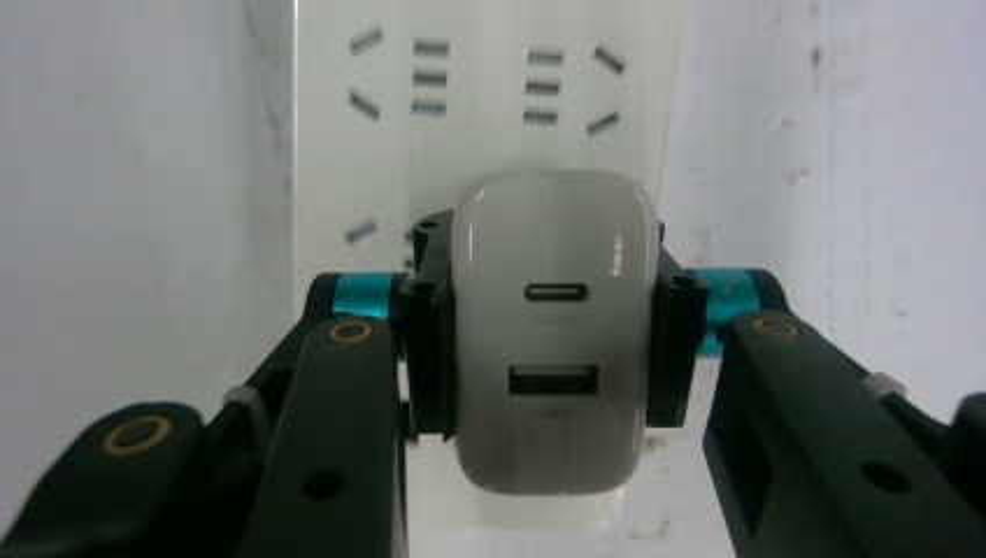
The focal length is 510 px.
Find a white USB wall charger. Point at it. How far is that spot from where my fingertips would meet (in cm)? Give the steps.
Where the fingertips would meet: at (532, 307), depth ≈ 11.2 cm
White USB wall charger: at (556, 249), depth ≈ 6.2 cm
Forward = object depth - fingertip depth = 6.2 - 11.2 = -5.0 cm
Right of the fingertips ≈ -0.1 cm
Down from the fingertips ≈ -1.0 cm
Distance = sqrt(forward^2 + right^2 + down^2) = sqrt((-5.0)^2 + (-0.1)^2 + (-1.0)^2) = 5.1 cm
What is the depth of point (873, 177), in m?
0.147
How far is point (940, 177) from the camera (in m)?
0.147
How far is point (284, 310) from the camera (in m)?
0.152
